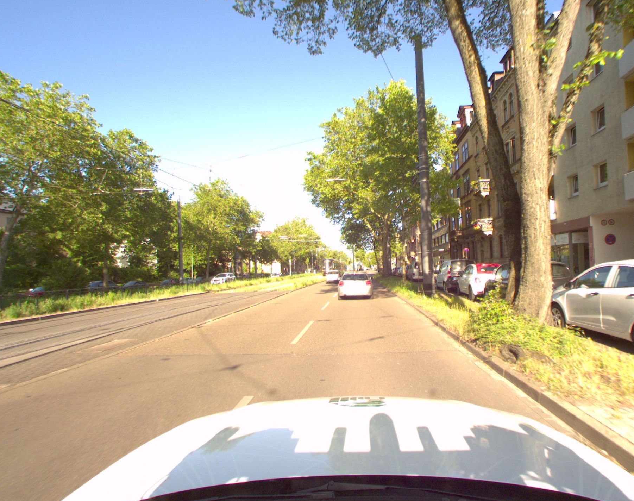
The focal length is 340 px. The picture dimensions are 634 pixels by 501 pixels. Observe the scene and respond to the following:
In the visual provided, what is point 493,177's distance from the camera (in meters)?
6.57

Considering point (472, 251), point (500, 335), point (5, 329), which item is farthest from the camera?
point (472, 251)

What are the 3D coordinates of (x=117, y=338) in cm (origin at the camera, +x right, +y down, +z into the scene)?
(-474, 211, 867)

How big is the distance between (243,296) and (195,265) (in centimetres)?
5711

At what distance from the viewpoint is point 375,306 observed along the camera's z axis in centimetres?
1339

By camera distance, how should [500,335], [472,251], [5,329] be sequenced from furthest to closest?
[472,251]
[5,329]
[500,335]

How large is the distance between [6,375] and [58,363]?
70 cm

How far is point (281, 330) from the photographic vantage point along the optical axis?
29.0 ft

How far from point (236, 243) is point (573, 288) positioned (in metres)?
59.3

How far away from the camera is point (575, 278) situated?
648cm

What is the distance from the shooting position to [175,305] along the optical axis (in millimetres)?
16843

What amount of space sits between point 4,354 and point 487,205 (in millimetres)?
34653

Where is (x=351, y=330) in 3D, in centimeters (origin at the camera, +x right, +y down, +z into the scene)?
(90, 199, 845)

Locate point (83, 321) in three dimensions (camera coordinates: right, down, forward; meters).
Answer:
(-7.94, 2.44, 12.55)

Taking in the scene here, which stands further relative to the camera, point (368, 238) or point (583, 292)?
point (368, 238)

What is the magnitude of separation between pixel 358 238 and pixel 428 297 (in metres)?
46.6

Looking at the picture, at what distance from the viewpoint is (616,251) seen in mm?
16643

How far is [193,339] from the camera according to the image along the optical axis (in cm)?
830

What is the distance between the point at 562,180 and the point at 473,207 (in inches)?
687

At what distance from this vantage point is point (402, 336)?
743 centimetres

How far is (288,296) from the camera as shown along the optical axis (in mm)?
20352

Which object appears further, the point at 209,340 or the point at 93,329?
the point at 93,329

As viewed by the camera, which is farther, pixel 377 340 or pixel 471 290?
pixel 471 290
